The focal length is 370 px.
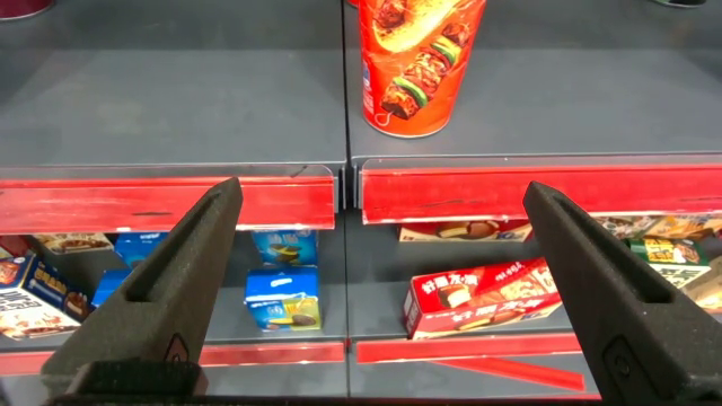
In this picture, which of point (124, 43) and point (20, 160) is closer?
point (20, 160)

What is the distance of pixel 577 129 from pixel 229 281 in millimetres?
544

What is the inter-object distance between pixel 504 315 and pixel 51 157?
566 mm

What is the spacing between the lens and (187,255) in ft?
0.288

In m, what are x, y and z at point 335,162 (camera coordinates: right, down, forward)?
(-0.016, -0.029, 0.257)

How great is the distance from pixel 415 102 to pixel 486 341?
0.476 metres

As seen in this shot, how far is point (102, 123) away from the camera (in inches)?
10.95

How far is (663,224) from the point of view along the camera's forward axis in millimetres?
612

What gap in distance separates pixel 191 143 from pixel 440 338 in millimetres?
478

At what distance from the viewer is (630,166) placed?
0.852 feet

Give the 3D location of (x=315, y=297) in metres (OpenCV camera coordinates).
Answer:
(-0.058, 0.124, 0.490)

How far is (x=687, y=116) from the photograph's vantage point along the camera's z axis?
11.34 inches

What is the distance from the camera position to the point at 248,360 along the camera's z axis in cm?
57.0

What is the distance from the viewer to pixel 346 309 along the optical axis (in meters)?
0.601

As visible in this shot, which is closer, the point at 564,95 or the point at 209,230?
the point at 209,230

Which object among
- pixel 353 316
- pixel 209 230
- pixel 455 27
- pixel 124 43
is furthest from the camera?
pixel 353 316

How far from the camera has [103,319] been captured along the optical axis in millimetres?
71

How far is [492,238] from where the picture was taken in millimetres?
669

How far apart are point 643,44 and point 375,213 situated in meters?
0.318

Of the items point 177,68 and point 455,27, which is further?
point 177,68

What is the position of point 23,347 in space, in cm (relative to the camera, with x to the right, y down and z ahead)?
(-50.9, 21.9, 55.6)

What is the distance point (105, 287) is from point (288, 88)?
0.397m

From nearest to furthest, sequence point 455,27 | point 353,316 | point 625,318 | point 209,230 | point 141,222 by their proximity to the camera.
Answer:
point 625,318, point 209,230, point 455,27, point 141,222, point 353,316
